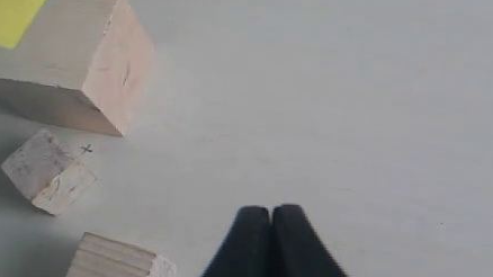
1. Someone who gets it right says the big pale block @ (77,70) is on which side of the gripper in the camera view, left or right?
Left.
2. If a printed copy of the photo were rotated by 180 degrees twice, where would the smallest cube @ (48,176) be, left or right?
Left.
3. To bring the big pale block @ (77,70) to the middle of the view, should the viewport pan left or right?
Left.
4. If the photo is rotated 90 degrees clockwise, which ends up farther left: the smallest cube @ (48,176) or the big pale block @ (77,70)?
The smallest cube.
